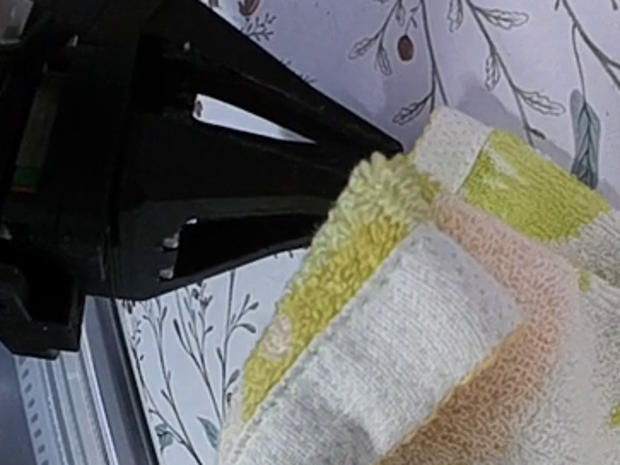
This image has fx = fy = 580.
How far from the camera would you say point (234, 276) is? About 0.217 metres.
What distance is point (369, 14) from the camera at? About 0.177 metres.
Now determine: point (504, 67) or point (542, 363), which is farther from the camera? Point (504, 67).
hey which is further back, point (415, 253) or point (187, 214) Point (187, 214).
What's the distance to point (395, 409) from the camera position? About 0.091 metres.
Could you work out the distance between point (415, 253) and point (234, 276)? About 0.136 metres.
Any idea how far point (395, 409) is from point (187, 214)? About 0.059 metres.
